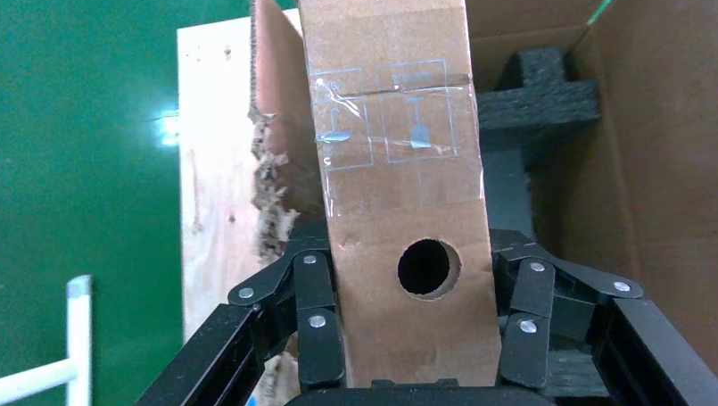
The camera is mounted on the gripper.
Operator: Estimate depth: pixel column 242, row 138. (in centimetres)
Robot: The depth is 46.5 cm.
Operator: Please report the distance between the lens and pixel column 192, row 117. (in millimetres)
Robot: I'd say 480 mm.
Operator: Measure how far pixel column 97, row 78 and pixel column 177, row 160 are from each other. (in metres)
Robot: It comes to 0.159 m.
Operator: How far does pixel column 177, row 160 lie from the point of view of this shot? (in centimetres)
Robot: 48.4 cm.
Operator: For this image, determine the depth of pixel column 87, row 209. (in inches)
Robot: Approximately 19.5 in.
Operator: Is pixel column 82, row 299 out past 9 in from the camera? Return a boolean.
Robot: true
